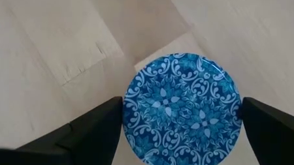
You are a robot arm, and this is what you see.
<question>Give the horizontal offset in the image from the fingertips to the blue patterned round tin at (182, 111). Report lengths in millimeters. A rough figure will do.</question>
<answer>left by 2</answer>
